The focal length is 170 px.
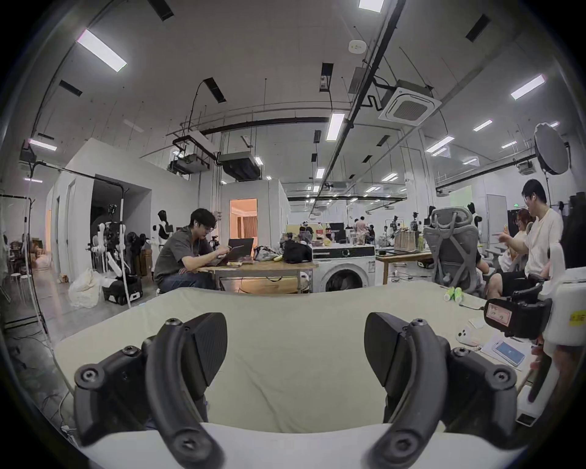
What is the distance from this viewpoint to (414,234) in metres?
1.474

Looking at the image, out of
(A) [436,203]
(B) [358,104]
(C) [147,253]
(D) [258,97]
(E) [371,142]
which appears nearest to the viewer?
(B) [358,104]

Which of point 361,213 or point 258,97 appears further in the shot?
point 361,213

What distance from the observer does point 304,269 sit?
4.192ft

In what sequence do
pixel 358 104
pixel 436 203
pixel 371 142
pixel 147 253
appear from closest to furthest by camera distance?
pixel 358 104, pixel 147 253, pixel 436 203, pixel 371 142

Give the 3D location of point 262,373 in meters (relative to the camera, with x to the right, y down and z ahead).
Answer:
(-0.090, 0.403, 0.397)

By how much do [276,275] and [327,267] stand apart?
450 millimetres

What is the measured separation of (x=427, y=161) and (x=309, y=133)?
509.5 centimetres

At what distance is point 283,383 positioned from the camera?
0.360 m

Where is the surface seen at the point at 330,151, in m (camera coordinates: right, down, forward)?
(1.828, -4.050, 7.722)

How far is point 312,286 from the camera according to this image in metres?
1.503

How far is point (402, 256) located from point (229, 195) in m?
6.341

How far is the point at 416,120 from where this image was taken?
8.389ft

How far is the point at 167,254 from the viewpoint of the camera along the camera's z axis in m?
1.294

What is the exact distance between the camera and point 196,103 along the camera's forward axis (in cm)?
401.2

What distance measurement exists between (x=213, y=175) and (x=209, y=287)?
18.752ft

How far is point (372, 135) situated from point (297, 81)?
4300mm

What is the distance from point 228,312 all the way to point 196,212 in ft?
3.226

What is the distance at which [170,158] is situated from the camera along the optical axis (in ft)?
15.936

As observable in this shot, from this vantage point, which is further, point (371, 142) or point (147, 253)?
point (371, 142)

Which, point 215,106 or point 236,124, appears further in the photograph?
point 215,106

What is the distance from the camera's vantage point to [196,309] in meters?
0.805

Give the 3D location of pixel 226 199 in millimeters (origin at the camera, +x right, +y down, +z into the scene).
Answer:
(-2606, -1379, 6384)
